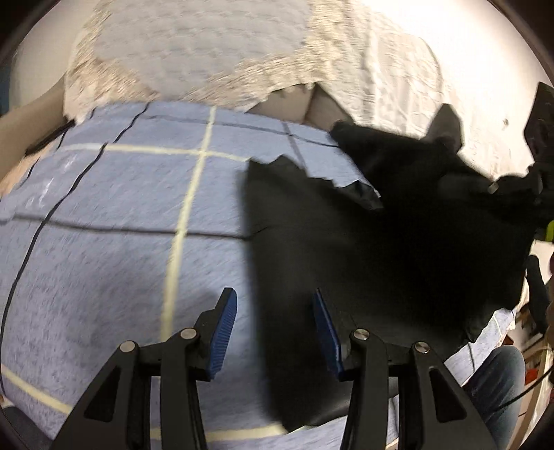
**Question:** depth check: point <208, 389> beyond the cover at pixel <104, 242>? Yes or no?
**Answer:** No

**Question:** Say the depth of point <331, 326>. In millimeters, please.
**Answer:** 81 mm

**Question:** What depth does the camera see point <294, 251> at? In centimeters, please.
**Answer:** 16.7 cm

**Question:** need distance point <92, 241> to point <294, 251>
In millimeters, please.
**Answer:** 179 mm

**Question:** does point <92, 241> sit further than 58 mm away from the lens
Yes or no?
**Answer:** Yes

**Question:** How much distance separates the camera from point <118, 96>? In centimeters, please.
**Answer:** 33.5 cm

